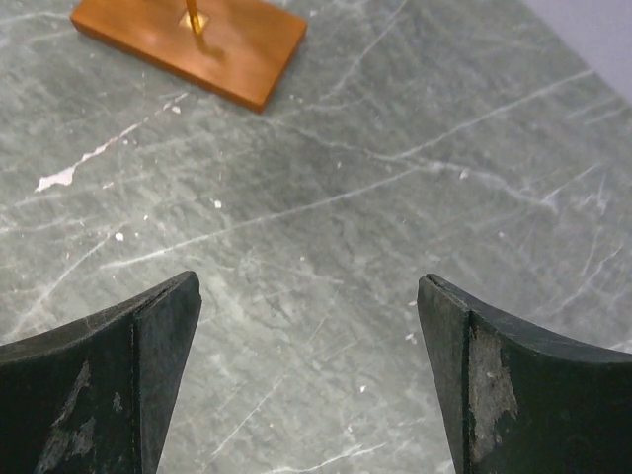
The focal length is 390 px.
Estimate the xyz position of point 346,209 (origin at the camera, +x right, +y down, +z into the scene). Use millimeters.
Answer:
(23, -25, 400)

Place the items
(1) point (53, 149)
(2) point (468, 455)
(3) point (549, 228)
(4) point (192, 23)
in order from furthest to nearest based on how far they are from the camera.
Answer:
1. (3) point (549, 228)
2. (4) point (192, 23)
3. (1) point (53, 149)
4. (2) point (468, 455)

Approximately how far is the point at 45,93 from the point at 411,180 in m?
0.383

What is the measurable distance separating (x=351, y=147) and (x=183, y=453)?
0.329m

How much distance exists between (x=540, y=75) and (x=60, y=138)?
0.551m

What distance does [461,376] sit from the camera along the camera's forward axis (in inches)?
4.14

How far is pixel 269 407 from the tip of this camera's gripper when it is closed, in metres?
0.241

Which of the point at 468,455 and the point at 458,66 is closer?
the point at 468,455

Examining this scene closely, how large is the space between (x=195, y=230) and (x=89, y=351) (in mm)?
307

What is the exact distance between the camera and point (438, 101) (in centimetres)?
45.1

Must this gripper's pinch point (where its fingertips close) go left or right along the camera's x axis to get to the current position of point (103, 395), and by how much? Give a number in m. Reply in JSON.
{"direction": "left", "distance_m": 0.043}

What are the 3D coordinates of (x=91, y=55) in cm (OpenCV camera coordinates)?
(-24.2, -18.6, 40.0)

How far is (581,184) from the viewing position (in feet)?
1.486

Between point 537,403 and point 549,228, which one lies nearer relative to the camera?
point 537,403

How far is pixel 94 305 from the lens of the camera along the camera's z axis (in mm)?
342

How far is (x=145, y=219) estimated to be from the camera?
14.46 inches

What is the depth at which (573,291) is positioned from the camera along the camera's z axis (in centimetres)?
41.7

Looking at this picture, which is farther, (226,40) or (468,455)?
(226,40)

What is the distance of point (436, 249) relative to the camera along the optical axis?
0.405 m

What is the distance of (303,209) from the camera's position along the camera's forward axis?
39.3 centimetres

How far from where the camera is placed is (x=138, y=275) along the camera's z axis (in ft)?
1.161

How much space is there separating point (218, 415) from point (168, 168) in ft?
0.774

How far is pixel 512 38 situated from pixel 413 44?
137mm

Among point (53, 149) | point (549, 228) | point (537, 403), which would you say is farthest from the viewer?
point (549, 228)

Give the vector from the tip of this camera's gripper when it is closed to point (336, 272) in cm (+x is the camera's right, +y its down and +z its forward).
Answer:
(1.6, 2.0, 23.3)

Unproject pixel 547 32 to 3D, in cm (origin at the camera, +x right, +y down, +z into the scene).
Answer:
(29.4, -26.5, 50.4)

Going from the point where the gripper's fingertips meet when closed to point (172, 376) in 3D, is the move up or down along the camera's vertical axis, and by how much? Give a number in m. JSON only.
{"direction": "down", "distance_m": 0.027}
